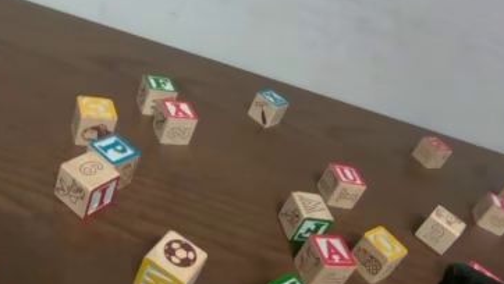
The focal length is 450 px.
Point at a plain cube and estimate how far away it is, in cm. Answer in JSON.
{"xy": [87, 184], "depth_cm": 30.0}
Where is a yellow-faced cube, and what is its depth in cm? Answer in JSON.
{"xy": [95, 117], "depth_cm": 36.6}
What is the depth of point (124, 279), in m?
0.285
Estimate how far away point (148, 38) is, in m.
0.603
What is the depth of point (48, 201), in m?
0.316
